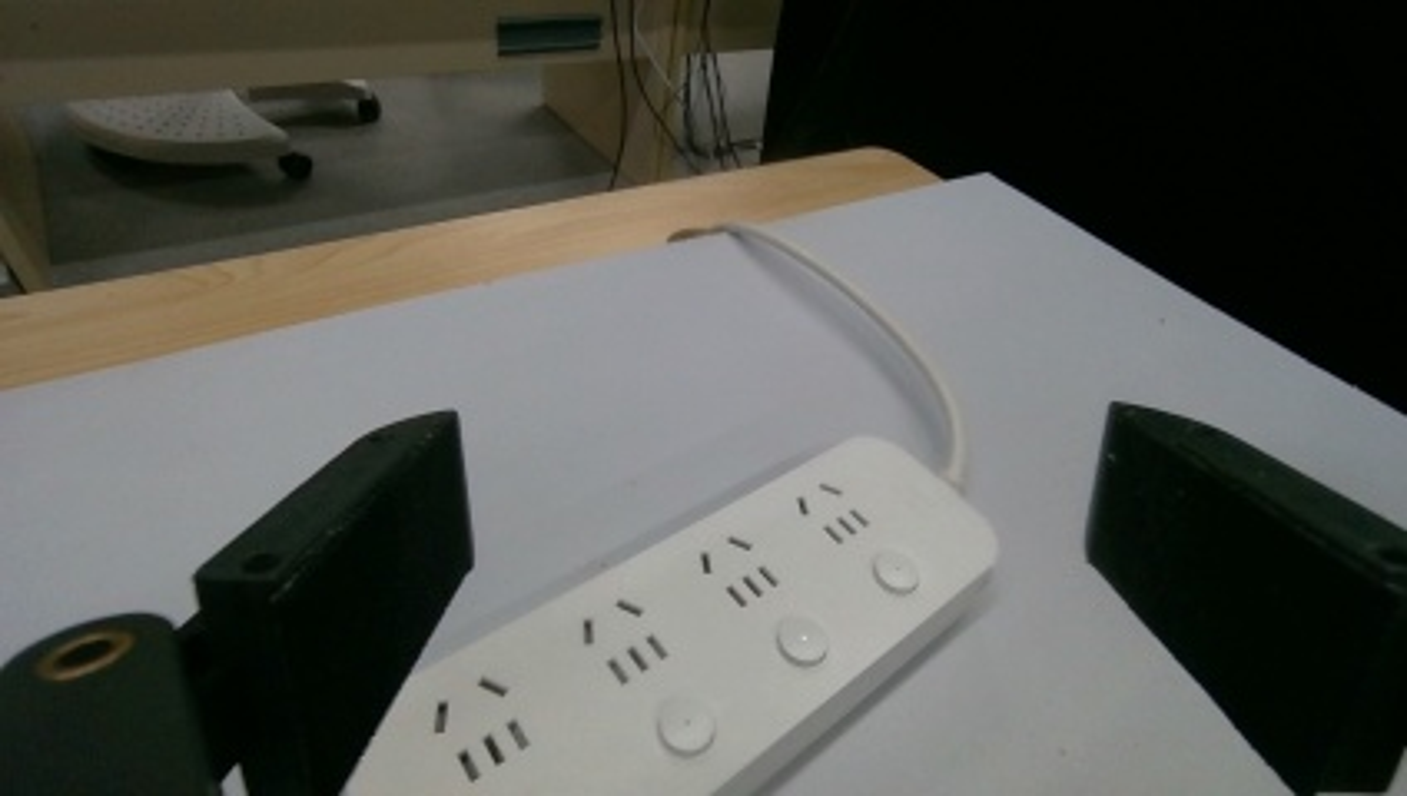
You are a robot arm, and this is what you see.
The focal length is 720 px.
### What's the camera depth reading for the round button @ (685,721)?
18 centimetres

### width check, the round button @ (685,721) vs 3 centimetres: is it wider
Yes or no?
no

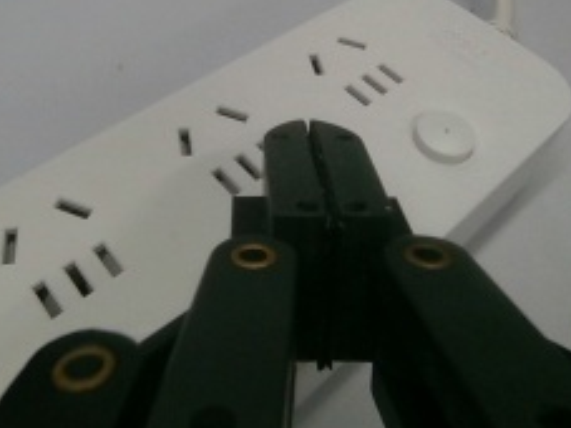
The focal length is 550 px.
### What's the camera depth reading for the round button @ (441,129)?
13 centimetres

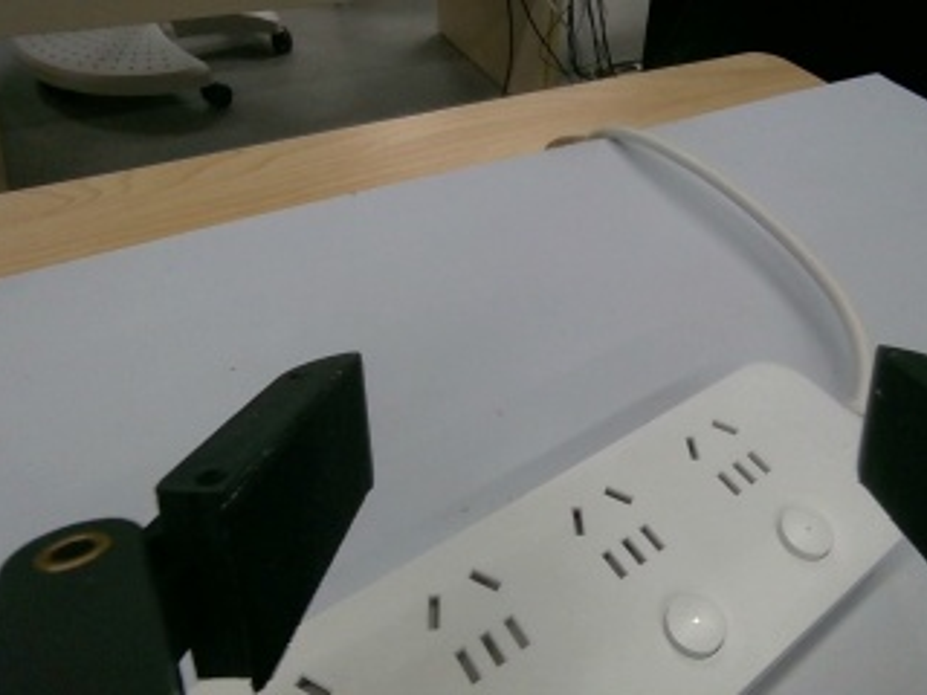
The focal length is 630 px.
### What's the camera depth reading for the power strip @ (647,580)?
15 centimetres

